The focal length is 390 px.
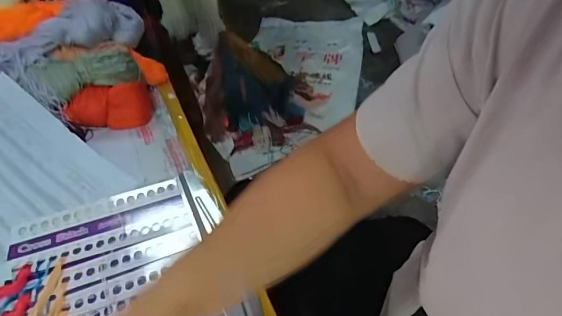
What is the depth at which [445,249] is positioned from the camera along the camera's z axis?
0.953 feet

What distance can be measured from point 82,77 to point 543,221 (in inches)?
24.46

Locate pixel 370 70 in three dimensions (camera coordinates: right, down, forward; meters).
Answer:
(0.373, -0.366, 1.629)

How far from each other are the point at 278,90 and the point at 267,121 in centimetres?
16.5

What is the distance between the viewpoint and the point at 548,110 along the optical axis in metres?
0.214

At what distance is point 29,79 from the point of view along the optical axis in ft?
1.896

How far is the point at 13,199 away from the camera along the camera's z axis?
0.523m

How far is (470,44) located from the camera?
0.821ft

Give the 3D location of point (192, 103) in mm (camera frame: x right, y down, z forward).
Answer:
(-237, -146, 1046)

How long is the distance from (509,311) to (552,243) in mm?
58

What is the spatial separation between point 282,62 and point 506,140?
4.918 ft

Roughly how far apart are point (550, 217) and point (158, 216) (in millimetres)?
421

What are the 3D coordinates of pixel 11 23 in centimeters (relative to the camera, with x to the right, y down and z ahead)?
(-44.2, -22.0, 63.9)

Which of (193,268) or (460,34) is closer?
(460,34)

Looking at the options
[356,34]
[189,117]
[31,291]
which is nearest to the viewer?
[31,291]

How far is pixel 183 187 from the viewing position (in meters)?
0.527

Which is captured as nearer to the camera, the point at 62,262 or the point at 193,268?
the point at 193,268

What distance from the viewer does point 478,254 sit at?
0.838 feet

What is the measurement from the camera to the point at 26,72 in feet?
1.902

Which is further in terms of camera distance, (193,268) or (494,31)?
(193,268)

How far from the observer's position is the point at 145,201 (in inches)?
20.47

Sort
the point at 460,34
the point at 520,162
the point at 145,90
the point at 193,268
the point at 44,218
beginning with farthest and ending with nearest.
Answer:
the point at 145,90, the point at 44,218, the point at 193,268, the point at 460,34, the point at 520,162

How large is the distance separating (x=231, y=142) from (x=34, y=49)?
2.690 feet
